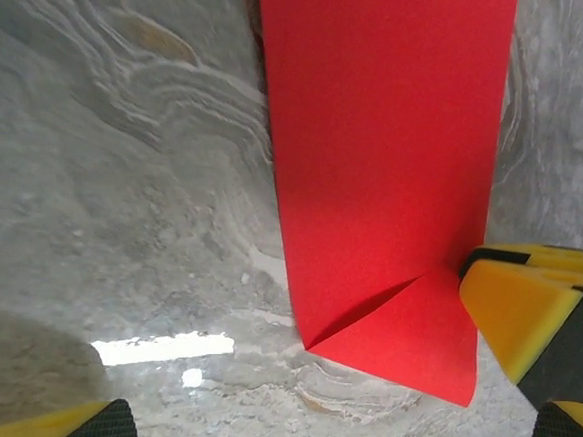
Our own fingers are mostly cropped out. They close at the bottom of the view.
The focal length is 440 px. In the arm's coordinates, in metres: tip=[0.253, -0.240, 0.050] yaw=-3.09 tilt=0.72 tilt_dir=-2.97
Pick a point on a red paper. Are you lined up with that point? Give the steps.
Red paper: pixel (385, 80)
Spot straight below the gripper: (239, 350)
Gap right in the picture ≈ 0.050 m
Gap up in the picture ≈ 0.069 m
Picture right, in the arm's axes = (cos(yaw), sin(yaw)) = (cos(-3.09), sin(-3.09)) = (-0.999, -0.052)
Picture up, in the arm's axes = (-sin(yaw), cos(yaw)) = (0.052, -0.999)
Move = gap right × picture right + gap up × picture up = 0.050 × (-0.999, -0.052) + 0.069 × (0.052, -0.999) = (-0.046, -0.072) m
Target = tip + move = (0.253, -0.240) + (-0.046, -0.072) = (0.207, -0.312) m
Length of the move = √((-0.046)² + (-0.072)²) = 0.085 m
Lined up (within 0.02 m)? 0.085 ≥ 0.02, so no
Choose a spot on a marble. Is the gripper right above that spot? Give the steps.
Marble: pixel (121, 225)
Spot straight below the gripper: (239, 350)
Gap right in the picture ≈ -0.025 m
Gap up in the picture ≈ 0.040 m
Picture right, in the arm's axes = (cos(yaw), sin(yaw)) = (cos(-3.09), sin(-3.09)) = (-0.999, -0.052)
Picture up, in the arm's axes = (-sin(yaw), cos(yaw)) = (0.052, -0.999)
Move = gap right × picture right + gap up × picture up = -0.025 × (-0.999, -0.052) + 0.040 × (0.052, -0.999) = (0.027, -0.039) m
Target = tip + move = (0.253, -0.240) + (0.027, -0.039) = (0.280, -0.279) m
Length of the move = √(0.027² + (-0.039)²) = 0.047 m
Lined up (within 0.02 m)? 0.047 ≥ 0.02, so no
